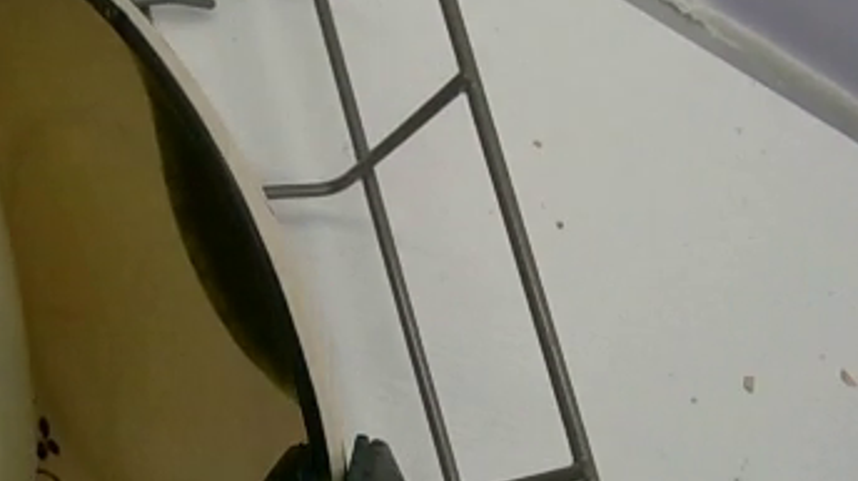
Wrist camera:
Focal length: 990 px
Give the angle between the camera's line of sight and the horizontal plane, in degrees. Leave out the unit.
53
